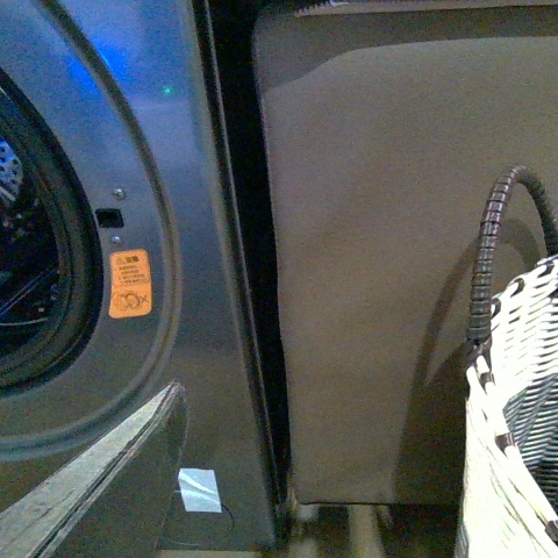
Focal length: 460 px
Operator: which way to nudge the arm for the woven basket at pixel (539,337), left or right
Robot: Right.
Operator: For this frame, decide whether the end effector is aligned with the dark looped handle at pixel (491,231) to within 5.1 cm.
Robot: No.
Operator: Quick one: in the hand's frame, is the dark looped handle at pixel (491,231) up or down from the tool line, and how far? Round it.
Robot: Down by 3 cm.
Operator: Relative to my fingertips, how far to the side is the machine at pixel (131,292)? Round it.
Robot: Left by 18 cm.
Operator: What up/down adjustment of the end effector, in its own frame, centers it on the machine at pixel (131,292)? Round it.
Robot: Down by 13 cm.
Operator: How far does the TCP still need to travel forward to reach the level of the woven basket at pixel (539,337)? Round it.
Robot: 23 cm.
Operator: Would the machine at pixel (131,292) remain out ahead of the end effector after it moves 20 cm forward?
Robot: Yes.
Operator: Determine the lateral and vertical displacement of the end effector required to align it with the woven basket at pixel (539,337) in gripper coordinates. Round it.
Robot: Right by 16 cm and down by 16 cm.
